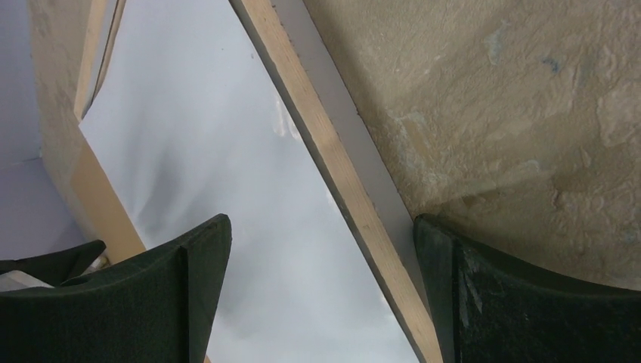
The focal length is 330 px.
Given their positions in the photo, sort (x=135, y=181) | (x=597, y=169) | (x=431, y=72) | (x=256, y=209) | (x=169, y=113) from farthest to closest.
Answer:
(x=135, y=181), (x=169, y=113), (x=256, y=209), (x=431, y=72), (x=597, y=169)

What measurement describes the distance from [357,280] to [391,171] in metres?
0.069

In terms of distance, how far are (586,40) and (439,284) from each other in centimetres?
8.8

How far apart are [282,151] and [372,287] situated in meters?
0.090

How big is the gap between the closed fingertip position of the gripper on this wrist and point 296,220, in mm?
52

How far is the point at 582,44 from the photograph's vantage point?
94 mm

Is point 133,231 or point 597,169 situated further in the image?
point 133,231

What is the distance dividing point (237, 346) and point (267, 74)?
26.7 cm

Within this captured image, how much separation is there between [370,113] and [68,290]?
0.399ft

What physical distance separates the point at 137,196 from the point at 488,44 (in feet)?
1.121

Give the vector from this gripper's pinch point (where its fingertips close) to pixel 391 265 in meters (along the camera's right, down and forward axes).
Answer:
(0.032, 0.022, 0.005)

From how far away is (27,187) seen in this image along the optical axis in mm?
755

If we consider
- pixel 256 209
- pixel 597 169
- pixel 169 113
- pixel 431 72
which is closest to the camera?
pixel 597 169

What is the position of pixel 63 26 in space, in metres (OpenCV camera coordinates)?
(-0.281, -0.172, 0.346)

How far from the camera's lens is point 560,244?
0.117 m

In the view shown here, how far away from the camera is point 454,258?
4.10 inches

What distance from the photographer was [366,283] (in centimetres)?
18.0

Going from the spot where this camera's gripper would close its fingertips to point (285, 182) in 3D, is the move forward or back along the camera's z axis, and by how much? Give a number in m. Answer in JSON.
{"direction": "forward", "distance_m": 0.042}

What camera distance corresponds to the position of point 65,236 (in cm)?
76.9

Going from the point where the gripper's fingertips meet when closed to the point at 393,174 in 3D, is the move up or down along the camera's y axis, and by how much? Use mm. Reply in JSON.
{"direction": "up", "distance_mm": 21}

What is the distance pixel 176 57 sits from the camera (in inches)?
8.40

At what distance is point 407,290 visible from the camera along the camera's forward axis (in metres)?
0.157

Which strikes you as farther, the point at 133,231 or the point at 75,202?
the point at 75,202

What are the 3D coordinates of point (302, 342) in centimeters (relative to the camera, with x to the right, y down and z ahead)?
(-1.8, 11.7, 24.5)

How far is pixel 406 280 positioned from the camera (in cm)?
15.4

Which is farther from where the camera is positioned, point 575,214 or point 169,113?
point 169,113

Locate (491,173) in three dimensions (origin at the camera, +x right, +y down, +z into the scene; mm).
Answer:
(62, -5, 123)
